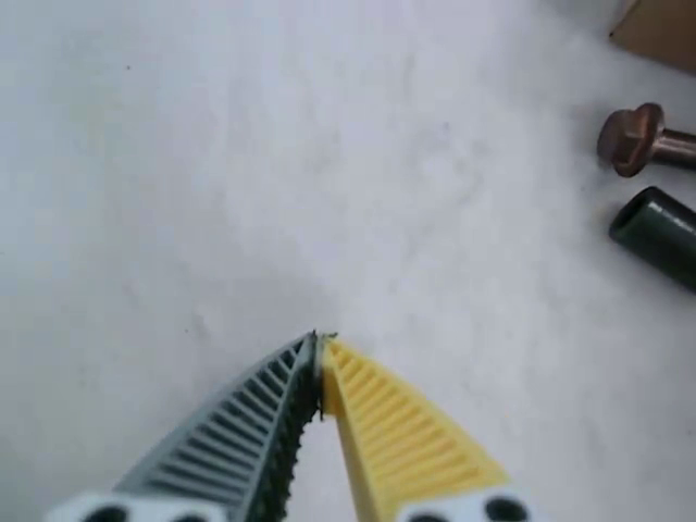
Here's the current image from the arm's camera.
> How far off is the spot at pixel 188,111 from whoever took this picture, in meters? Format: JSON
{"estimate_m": 0.166}
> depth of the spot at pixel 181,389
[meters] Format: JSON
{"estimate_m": 0.155}
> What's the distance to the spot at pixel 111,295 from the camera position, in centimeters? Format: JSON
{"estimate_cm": 16.1}
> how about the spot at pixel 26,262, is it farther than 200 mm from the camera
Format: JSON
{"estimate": false}
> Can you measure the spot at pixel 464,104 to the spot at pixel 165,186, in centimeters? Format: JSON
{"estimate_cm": 10.2}
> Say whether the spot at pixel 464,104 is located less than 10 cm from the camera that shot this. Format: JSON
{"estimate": false}
